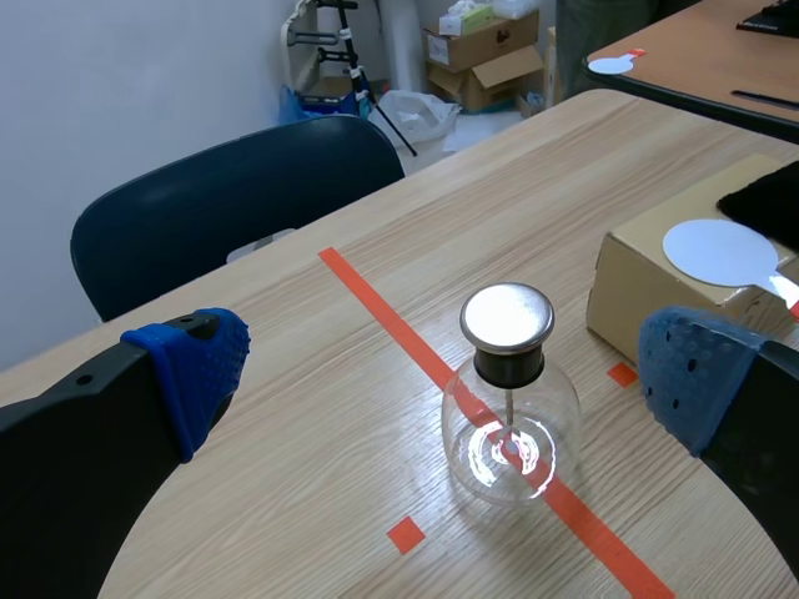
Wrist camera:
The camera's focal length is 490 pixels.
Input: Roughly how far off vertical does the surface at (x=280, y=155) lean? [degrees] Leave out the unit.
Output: 46
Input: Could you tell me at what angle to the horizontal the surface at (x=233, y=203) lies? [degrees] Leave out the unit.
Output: 67
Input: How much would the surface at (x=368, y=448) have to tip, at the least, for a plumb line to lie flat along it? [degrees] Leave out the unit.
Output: 90
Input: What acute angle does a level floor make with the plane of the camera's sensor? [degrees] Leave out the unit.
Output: 45
